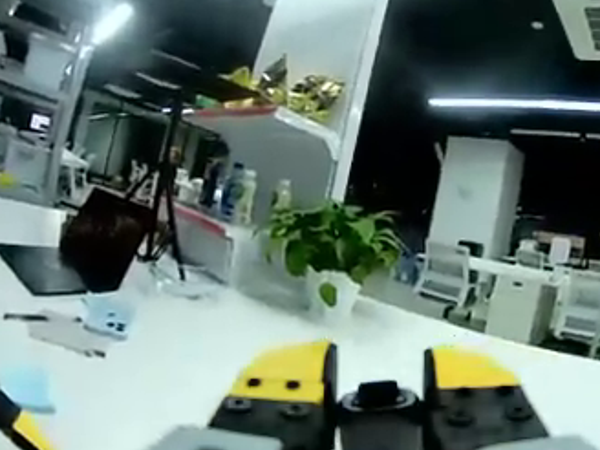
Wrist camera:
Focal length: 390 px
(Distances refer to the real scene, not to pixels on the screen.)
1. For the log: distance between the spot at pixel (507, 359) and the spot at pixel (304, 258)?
Approximately 56.4 cm
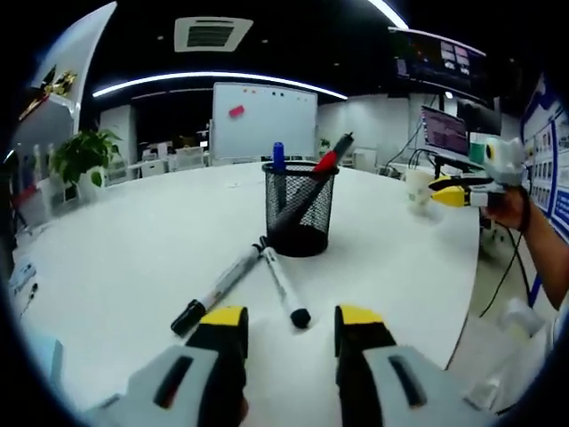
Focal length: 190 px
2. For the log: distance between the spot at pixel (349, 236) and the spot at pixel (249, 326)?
Approximately 18.9 cm
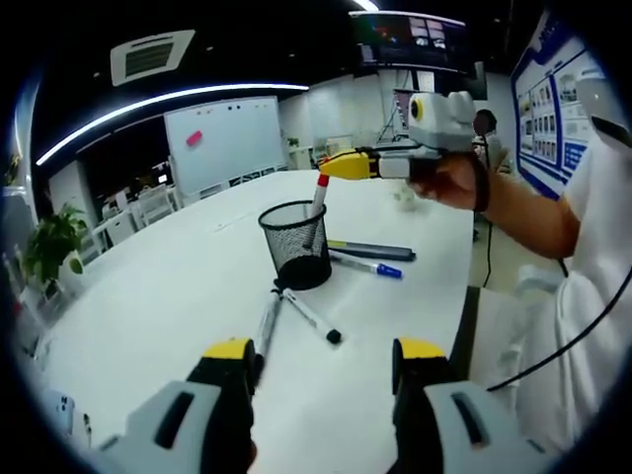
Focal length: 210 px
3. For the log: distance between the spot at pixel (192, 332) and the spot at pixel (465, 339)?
Approximately 42.5 cm
